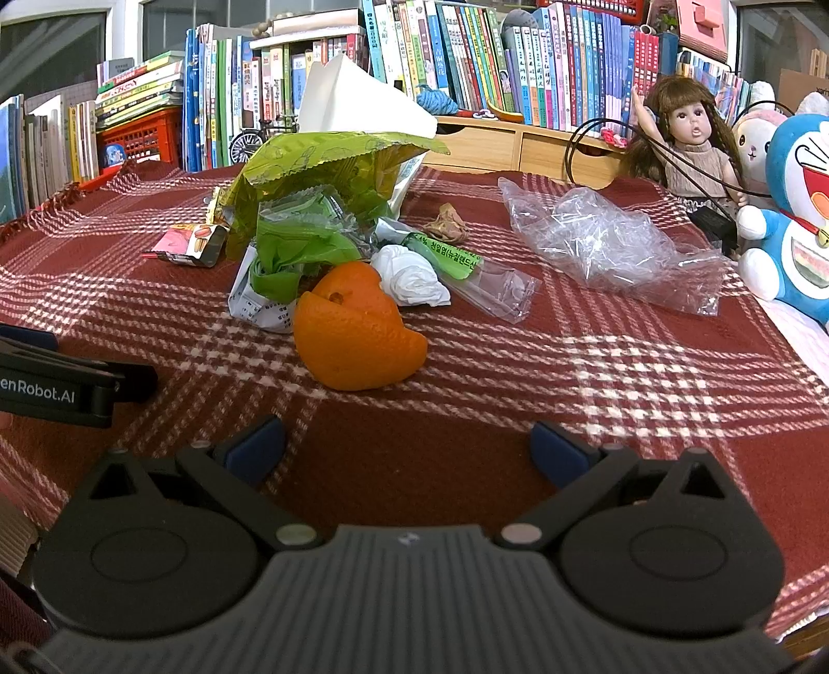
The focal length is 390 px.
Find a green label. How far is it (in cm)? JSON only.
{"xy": [451, 258], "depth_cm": 23.7}
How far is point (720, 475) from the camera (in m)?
0.061
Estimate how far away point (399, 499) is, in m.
0.129
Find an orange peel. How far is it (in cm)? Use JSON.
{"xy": [354, 332], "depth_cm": 15.9}
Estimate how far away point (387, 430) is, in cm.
15.5
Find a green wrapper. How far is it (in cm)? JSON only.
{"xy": [300, 249], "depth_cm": 17.6}
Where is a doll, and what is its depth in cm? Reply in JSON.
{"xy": [689, 145], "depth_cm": 38.9}
